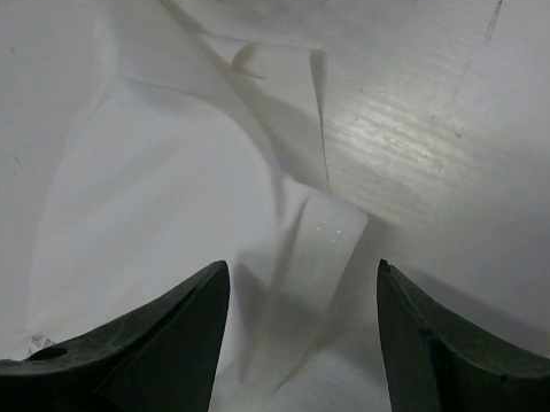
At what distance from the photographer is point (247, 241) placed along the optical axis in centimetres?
17.0

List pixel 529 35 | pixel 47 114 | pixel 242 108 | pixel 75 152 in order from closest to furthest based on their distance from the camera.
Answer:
pixel 529 35 < pixel 242 108 < pixel 75 152 < pixel 47 114

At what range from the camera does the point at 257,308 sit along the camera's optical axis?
17.1 cm

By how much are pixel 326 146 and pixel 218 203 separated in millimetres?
48

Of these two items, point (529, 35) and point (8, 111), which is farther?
point (8, 111)

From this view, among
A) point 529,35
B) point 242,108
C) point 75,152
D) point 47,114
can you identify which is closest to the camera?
point 529,35

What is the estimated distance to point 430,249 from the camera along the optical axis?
162mm

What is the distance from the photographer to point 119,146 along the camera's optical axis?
0.648 feet

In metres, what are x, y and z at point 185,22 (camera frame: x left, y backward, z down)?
(0.038, -0.201, -0.079)

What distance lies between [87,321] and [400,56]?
6.93 inches

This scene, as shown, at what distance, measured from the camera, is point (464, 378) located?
0.200 ft

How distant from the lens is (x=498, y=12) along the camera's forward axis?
152 millimetres

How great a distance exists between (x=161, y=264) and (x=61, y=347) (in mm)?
110

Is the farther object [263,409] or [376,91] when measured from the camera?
[263,409]

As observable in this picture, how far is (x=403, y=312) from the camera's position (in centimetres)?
10.3

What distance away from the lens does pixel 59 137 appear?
0.757 ft

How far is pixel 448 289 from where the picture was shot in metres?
0.159

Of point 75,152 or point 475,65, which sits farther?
point 75,152

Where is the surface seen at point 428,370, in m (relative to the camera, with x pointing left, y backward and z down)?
(-0.028, -0.078, 0.029)

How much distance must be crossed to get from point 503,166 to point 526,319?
0.054 m

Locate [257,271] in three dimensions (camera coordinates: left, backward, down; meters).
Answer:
(0.006, -0.168, 0.024)

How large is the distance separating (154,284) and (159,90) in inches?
3.18

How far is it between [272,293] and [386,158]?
0.066m
